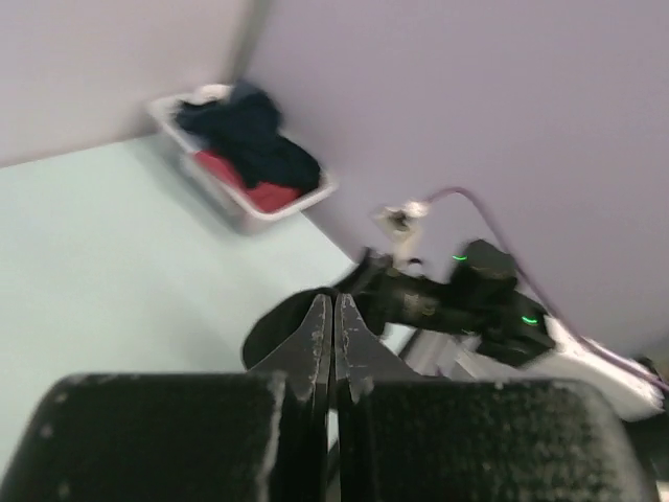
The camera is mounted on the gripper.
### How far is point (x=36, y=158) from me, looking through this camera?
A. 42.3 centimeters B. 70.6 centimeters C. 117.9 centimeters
B

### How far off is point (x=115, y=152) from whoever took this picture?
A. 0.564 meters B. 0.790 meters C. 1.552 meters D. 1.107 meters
B

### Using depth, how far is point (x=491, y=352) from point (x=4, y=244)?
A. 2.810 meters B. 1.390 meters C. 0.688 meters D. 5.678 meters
C

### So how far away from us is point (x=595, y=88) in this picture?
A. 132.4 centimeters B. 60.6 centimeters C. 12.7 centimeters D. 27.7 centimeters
B

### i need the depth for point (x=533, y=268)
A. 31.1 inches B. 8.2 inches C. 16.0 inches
A

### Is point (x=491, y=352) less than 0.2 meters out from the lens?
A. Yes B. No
B

